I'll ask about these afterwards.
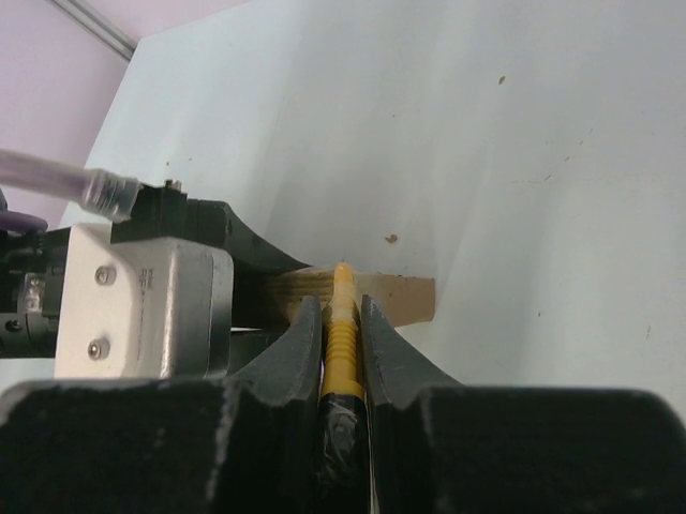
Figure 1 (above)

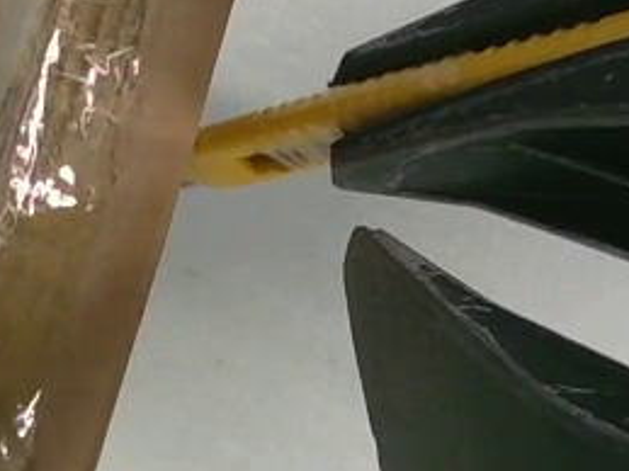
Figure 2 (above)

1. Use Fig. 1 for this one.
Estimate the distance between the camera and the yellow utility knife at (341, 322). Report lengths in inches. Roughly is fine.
5 inches
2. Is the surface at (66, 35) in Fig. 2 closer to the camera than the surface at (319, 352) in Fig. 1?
No
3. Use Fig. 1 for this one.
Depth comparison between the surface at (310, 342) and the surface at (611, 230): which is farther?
The surface at (611, 230)
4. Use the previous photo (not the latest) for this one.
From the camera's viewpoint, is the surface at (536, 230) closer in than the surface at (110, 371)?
No
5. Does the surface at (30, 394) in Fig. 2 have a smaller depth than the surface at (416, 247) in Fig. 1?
Yes
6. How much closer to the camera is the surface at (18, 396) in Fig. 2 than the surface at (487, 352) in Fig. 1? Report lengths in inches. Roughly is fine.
6 inches
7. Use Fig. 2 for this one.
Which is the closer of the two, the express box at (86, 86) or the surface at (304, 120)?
The express box at (86, 86)
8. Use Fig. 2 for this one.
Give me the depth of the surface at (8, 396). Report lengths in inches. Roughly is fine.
5 inches
